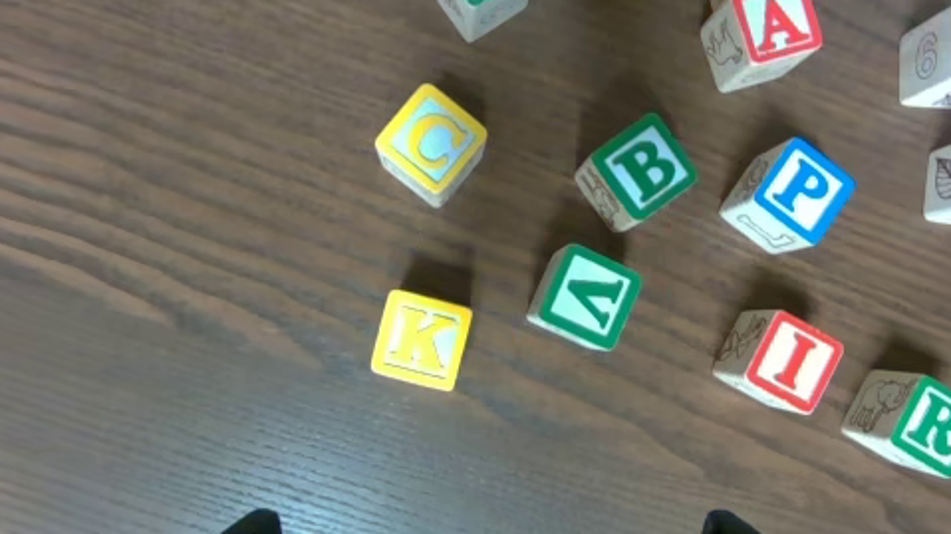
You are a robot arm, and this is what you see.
**Question:** Is the green-faced cube @ x=588, y=288 too wide for the fingers, given they open to 4.8cm? Yes or no?
**Answer:** no

**Question:** Someone wants to drag the green-faced cube @ x=588, y=288 to the red-faced cube @ x=779, y=358. Do they drag it right or left in the picture?
**Answer:** right

**Question:** Relative to the yellow cube @ x=425, y=326, is the green-faced cube @ x=588, y=288 on the left or the right in the image?
**Answer:** right

**Question:** Does the yellow cube @ x=425, y=326 measure less than 1cm in width? Yes or no?
**Answer:** no

